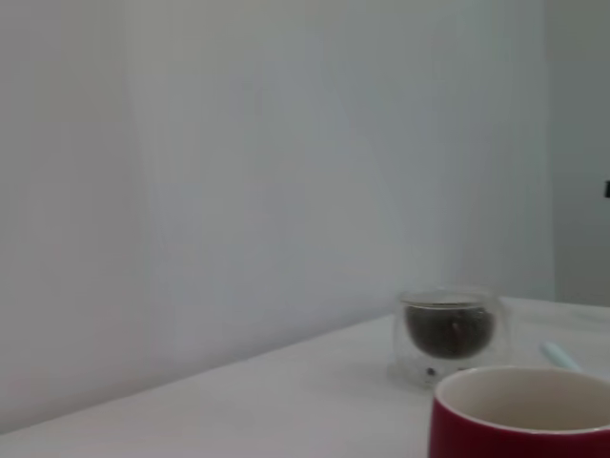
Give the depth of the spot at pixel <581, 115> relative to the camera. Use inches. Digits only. 41.3
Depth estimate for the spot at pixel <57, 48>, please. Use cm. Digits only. 49.3
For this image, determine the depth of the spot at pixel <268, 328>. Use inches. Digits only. 26.3
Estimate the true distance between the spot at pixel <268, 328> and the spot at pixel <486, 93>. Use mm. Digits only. 536
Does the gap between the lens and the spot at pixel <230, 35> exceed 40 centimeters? Yes
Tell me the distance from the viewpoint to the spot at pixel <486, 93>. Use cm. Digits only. 92.7
